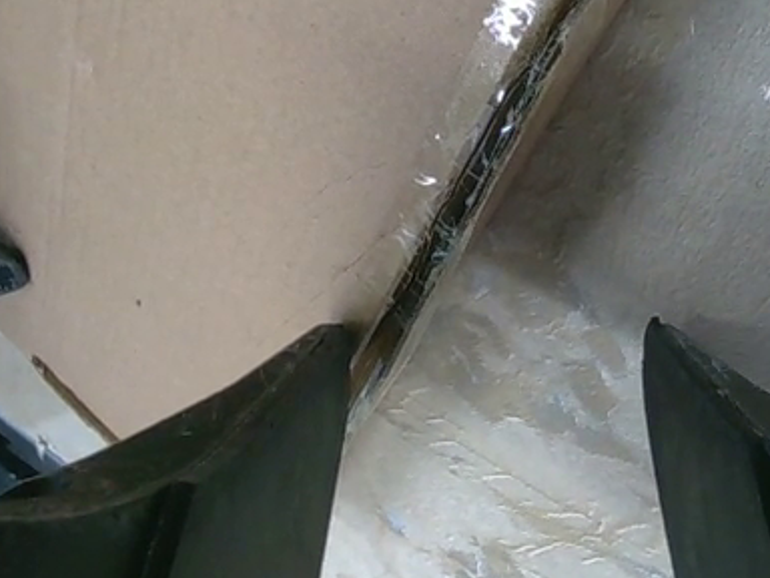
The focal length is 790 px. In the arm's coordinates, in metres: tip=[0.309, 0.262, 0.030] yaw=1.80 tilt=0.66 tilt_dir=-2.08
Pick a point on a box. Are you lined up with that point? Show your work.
Box: pixel (271, 3)
Where the gripper would land if it went straight down: (544, 294)
Gap right in the picture ≈ -0.031 m
Gap up in the picture ≈ 0.062 m
Picture right, in the arm's axes = (cos(yaw), sin(yaw)) = (cos(1.80), sin(1.80)) = (-0.227, 0.974)
Picture up, in the arm's axes = (-sin(yaw), cos(yaw)) = (-0.974, -0.227)
Move = gap right × picture right + gap up × picture up = -0.031 × (-0.227, 0.974) + 0.062 × (-0.974, -0.227) = (-0.053, -0.044) m
Goal = tip + move = (0.309, 0.262) + (-0.053, -0.044) = (0.256, 0.218) m
Distance to move = √((-0.053)² + (-0.044)²) = 0.069 m
Lined up (within 0.02 m)? 0.069 ≥ 0.02, so no
